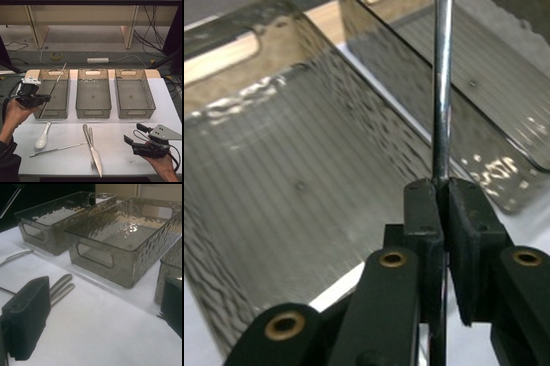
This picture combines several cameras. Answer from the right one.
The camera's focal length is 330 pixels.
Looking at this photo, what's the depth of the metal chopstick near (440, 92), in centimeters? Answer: 8.7cm
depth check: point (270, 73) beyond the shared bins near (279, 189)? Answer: yes
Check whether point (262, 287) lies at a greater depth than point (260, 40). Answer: no
